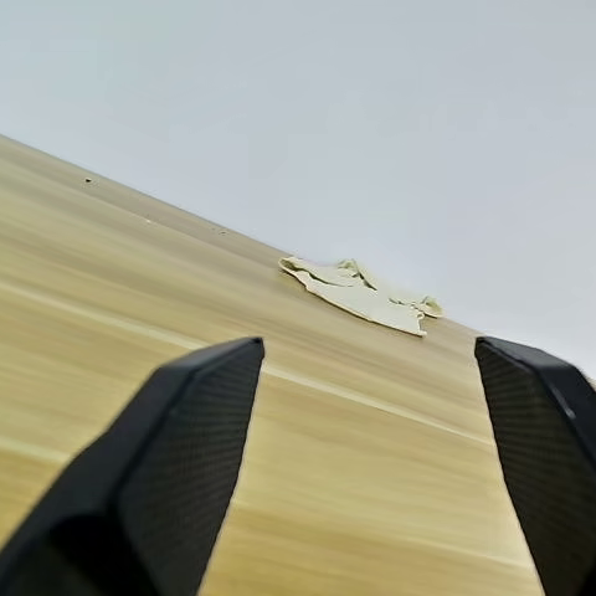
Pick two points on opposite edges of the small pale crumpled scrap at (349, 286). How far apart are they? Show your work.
Actual span ≈ 22.1 cm
Opposite edges: (288, 257), (421, 321)
Span in pixels = sqrt((421 - 288)^2 + (321 - 257)^2) = 148 px
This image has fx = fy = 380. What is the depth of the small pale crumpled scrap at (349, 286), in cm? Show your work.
Depth = focal length * actual span / span in pixels = 380 * 22.1 / 148 = 56.7 cm
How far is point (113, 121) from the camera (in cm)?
51.2
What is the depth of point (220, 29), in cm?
48.6
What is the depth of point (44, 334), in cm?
19.7
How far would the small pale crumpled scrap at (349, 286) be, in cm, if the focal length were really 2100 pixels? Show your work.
Depth = focal length * actual span / span in pixels = 2100 * 22.1 / 148 = 313.6 cm
